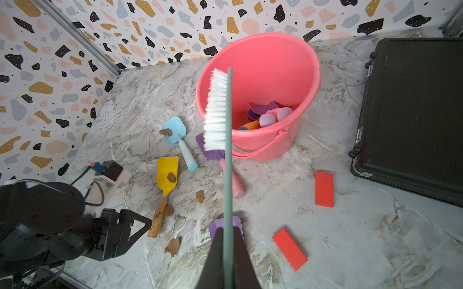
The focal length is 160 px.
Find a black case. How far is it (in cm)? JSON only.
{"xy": [405, 154], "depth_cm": 26.3}
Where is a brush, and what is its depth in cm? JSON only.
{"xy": [217, 119], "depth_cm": 11.5}
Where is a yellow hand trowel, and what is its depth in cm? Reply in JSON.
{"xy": [167, 164], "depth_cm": 45.8}
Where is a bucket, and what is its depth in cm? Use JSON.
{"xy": [274, 61], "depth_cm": 32.3}
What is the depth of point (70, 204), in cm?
19.6
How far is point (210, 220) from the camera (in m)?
0.375
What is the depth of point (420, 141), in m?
0.263
